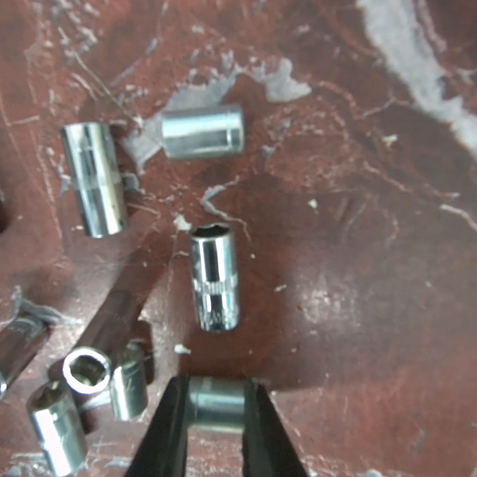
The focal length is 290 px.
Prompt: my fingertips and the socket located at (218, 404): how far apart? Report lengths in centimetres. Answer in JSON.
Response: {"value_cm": 0.6}

